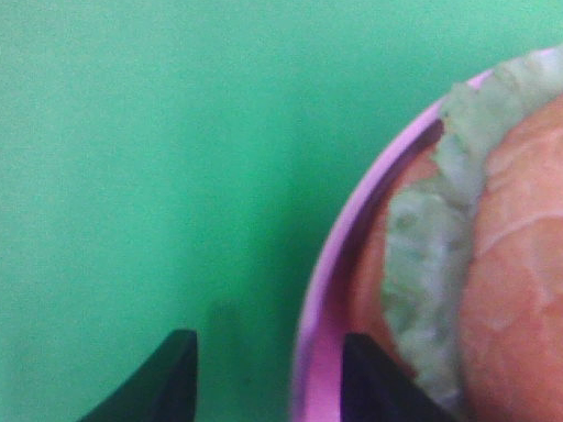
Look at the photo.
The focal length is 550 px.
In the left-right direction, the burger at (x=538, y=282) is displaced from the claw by 0.040m to the right.
